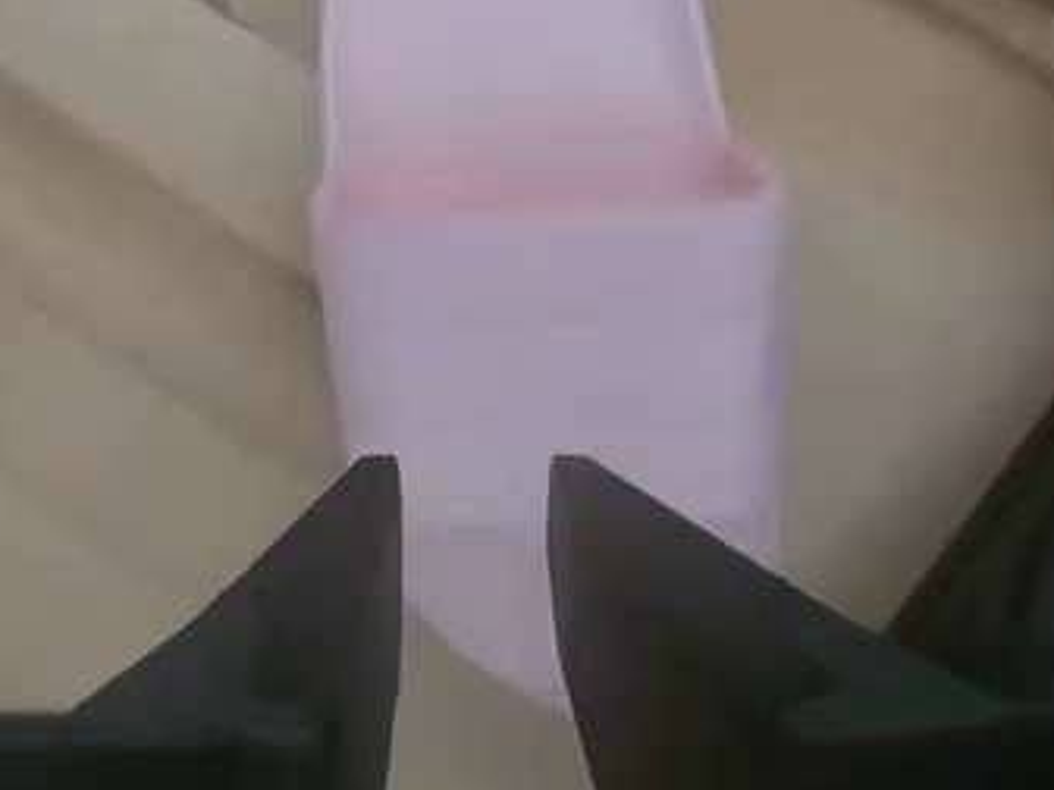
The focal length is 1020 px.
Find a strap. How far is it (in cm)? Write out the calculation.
Location: (547, 208)
Opposite edges: (315, 222), (782, 222)
Apparent size = 782 - 315 = 467 px
Real size ≈ 8.9 cm
Distance from the camera = focal length · real size / apparent size = 1020 · 8.9 / 467 = 19.4 cm
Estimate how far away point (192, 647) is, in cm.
6.5
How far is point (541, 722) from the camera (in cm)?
26.6
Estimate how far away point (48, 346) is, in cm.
26.5
